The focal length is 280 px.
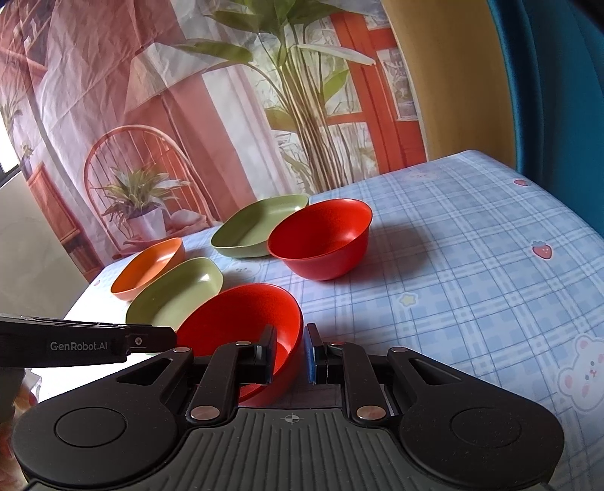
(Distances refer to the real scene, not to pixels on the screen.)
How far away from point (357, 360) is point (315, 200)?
0.448 meters

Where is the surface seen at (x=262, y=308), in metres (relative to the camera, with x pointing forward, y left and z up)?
(0.226, 0.021, -0.037)

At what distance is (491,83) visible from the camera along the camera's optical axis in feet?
1.303

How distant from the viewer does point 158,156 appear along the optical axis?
61.0 cm

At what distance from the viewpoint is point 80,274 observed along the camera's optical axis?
95.9 centimetres

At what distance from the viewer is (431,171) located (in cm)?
43.4

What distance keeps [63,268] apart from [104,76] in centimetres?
88.6

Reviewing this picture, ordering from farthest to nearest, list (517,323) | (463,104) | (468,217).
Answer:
(463,104) > (468,217) > (517,323)

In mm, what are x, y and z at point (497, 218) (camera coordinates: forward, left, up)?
(270, -252, 54)

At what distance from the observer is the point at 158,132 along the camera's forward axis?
0.568 metres

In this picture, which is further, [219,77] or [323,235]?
[219,77]

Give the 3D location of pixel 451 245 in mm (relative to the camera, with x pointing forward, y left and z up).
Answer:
(271, -177, 19)

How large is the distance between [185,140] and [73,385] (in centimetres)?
55.1

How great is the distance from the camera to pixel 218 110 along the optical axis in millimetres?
531

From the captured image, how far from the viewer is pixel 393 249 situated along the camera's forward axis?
1.004 ft

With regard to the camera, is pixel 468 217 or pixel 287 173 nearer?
pixel 468 217

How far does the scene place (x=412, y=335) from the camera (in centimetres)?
20.9

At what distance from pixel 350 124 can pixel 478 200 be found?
0.305 meters

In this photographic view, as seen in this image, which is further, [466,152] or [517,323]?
[466,152]

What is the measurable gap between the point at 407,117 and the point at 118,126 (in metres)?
0.677

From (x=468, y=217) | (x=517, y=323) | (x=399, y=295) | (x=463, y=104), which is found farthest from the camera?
(x=463, y=104)

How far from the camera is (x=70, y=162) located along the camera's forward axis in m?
0.641

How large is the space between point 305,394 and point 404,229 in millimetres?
231
